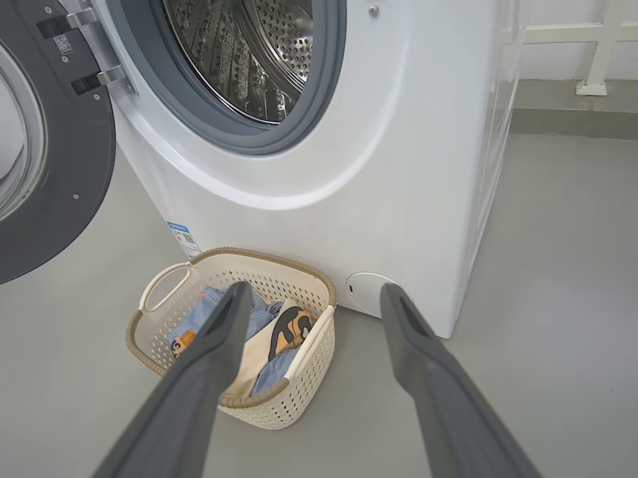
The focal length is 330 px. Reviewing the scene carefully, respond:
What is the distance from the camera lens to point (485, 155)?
330 millimetres

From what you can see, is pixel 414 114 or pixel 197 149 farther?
pixel 197 149

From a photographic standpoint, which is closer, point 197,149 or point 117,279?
point 197,149

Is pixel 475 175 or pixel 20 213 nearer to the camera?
pixel 475 175

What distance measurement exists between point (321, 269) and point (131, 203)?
0.85m

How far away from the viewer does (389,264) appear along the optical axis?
44.5cm

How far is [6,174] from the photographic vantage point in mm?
436

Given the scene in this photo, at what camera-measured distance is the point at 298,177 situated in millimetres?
451

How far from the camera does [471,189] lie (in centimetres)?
32.8

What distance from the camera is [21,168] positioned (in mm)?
431

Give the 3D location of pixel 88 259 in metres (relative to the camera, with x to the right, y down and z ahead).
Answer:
(-0.632, 0.056, 0.871)

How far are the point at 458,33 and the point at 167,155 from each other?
0.45 meters

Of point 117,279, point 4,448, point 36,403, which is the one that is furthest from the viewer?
point 117,279

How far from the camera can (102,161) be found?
1.638 feet

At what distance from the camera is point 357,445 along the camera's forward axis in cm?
41.8

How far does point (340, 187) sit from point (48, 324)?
746mm

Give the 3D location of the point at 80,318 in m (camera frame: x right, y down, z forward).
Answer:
(-0.533, 0.176, 0.698)

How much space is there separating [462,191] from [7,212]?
1.938ft

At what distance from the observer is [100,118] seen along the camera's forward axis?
48.0 centimetres

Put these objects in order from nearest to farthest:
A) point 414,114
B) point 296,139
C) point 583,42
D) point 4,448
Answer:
point 414,114, point 296,139, point 4,448, point 583,42

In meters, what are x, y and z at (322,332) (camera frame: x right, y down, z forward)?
(0.004, 0.116, 0.400)

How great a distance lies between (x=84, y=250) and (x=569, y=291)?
115.2cm

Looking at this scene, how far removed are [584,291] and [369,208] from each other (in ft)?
1.40
